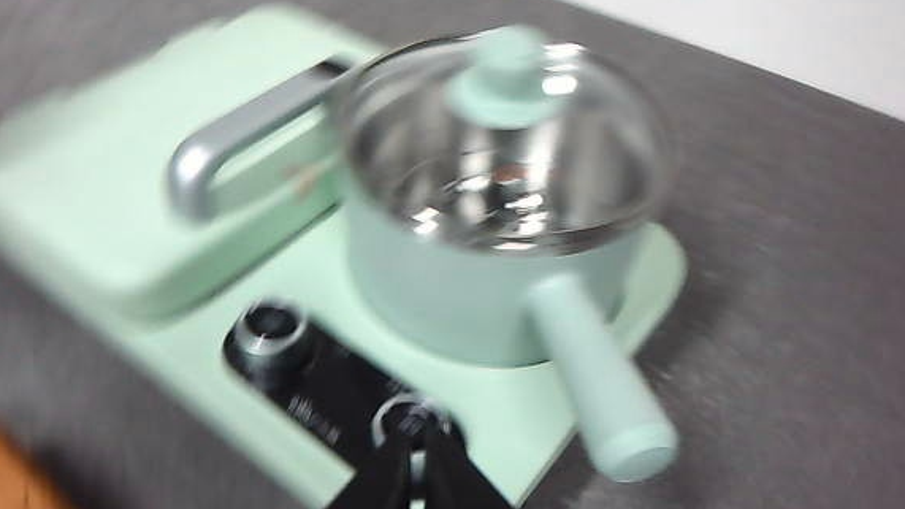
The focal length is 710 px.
To aim the arm at the pot at pixel (504, 140), jog it 0.046 m right and 0.007 m up.
The axial distance from the jaws to the pot at pixel (504, 140) is 0.258 m.
